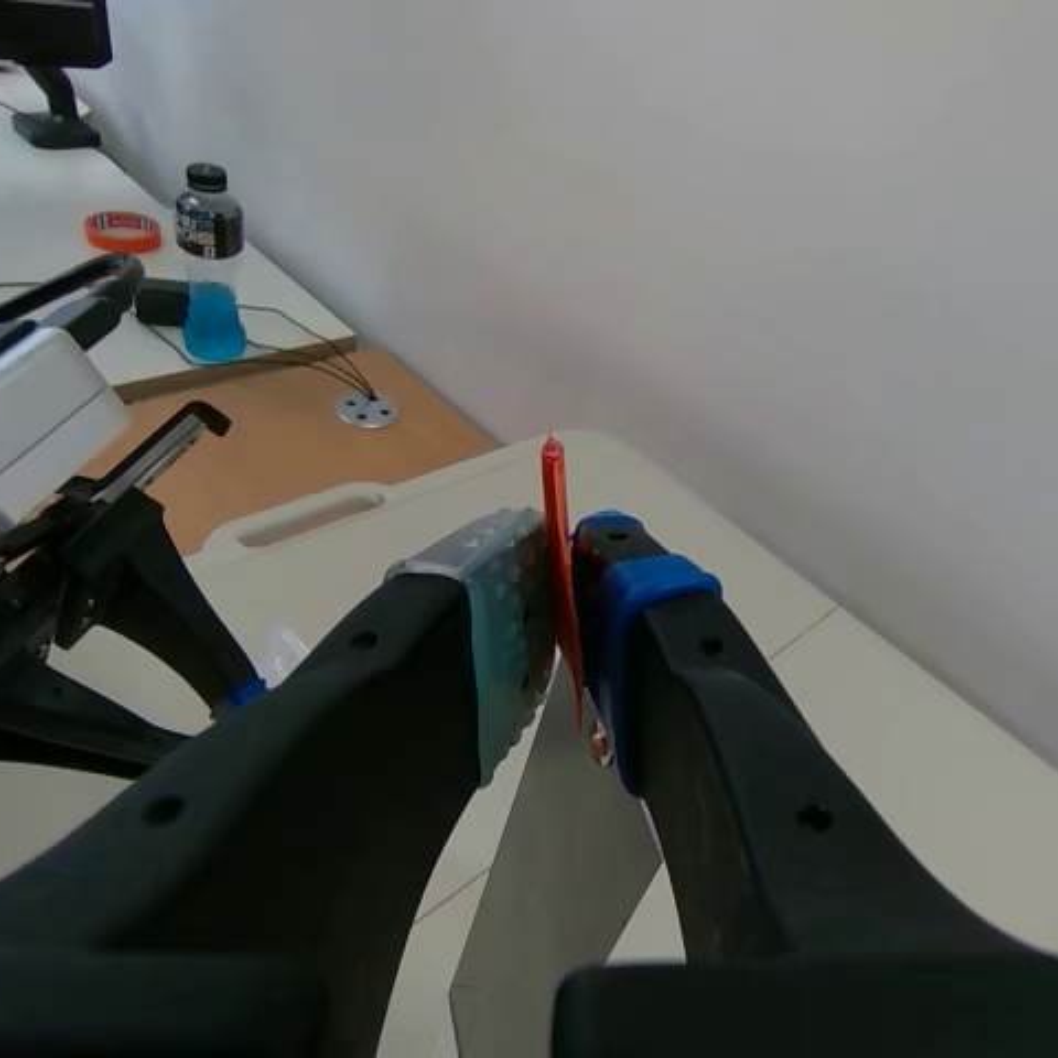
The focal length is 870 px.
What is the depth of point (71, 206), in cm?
121.7
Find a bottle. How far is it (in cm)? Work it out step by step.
Pixel: (206, 210)
Edge pixels: (208, 163), (213, 362)
Span in the image = sqrt((213 - 208)^2 + (362 - 163)^2) = 199 px
Physical span: about 22.7 cm
Distance = focal length * physical span / span in the image = 870 * 22.7 / 199 = 99.2 cm
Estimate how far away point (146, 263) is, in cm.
115.8
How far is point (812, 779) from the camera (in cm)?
7.0
